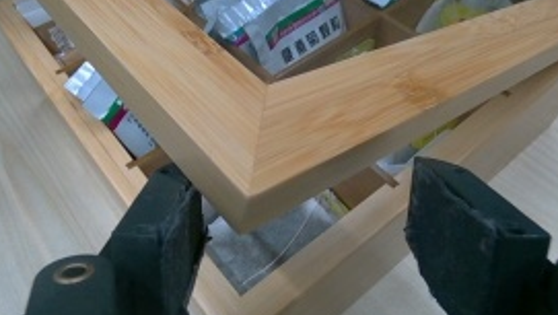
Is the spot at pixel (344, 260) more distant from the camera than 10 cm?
yes
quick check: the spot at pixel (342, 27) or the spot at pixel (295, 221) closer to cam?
the spot at pixel (295, 221)
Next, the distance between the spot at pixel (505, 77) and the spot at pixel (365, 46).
around 9.4 cm
